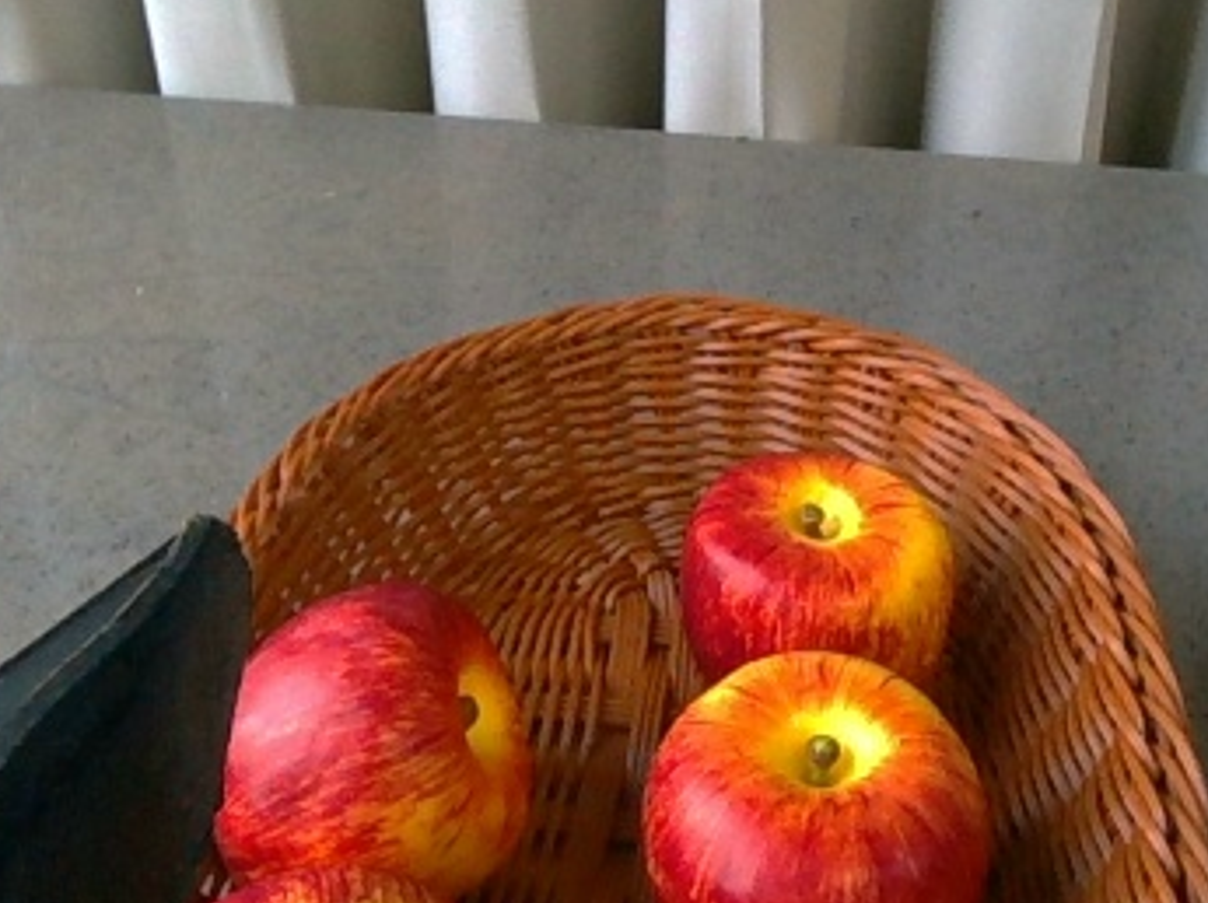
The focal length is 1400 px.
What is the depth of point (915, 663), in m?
0.33
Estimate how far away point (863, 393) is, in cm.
42.3
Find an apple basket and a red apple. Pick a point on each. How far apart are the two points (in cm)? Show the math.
Apple basket: at (523, 467), depth ≈ 43.5 cm
Red apple: at (810, 551), depth ≈ 33.3 cm
Gap across the image ≈ 7.9 cm
Depth gap = 43.5 - 33.3 = 10.2 cm
Total distance = √(gap across the image² + depth gap²) = √(7.9² + 10.2²) = 12.9 cm
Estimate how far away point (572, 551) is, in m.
0.43
